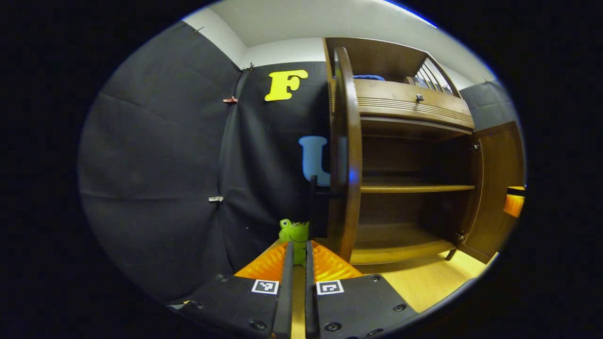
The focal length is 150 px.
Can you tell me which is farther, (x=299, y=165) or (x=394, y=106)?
(x=299, y=165)

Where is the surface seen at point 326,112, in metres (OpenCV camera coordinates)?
(0.173, -0.416, 0.871)

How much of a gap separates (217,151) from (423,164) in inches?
46.01

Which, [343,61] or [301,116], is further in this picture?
[301,116]

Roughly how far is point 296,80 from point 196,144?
83.1cm

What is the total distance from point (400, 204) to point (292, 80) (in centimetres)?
116.2

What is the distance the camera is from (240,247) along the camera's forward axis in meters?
0.85

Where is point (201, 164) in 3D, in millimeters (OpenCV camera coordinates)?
(-535, -41, 703)

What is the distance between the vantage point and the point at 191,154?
63.1cm

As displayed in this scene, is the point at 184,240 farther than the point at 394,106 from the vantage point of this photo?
Yes

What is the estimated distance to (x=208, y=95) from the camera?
69.3cm

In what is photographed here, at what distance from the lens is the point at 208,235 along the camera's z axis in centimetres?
68.6

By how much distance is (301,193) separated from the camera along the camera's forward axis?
861 millimetres

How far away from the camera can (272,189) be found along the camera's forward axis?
0.87m

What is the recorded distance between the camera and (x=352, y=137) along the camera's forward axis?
0.15 m

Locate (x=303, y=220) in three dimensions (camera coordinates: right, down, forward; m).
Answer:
(0.024, 0.332, 0.857)

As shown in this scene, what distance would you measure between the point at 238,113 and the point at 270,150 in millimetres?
405

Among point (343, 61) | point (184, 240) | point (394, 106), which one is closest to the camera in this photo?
point (343, 61)

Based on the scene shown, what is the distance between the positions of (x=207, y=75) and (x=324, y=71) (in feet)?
2.77

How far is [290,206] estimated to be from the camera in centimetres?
86.4

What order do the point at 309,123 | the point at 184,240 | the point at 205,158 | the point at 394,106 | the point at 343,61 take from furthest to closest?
the point at 309,123 → the point at 205,158 → the point at 184,240 → the point at 394,106 → the point at 343,61

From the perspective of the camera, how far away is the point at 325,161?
0.85 m

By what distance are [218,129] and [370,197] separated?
3.282 ft
